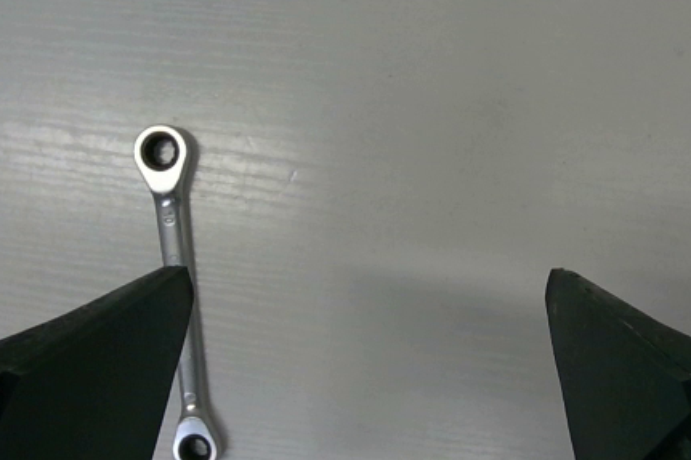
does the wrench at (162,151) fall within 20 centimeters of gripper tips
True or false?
true
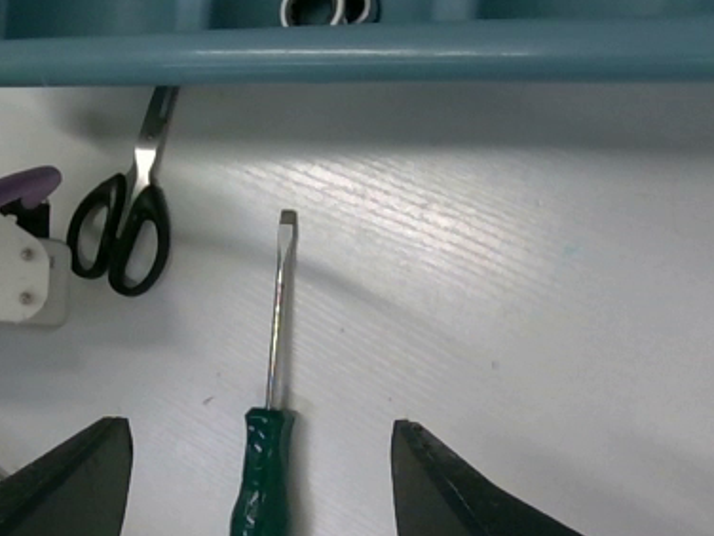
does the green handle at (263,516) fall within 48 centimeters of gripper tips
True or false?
true
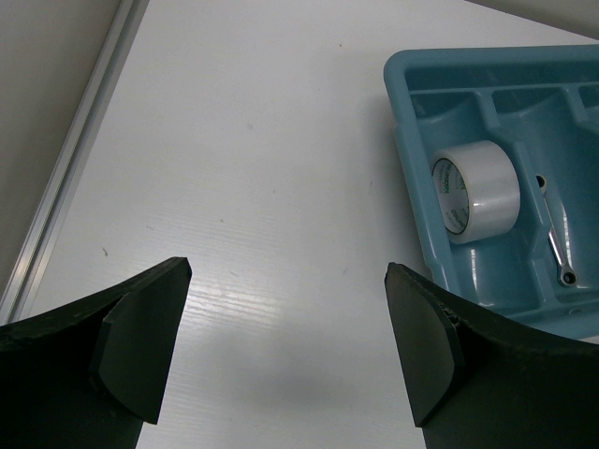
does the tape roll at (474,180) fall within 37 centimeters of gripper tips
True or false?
true
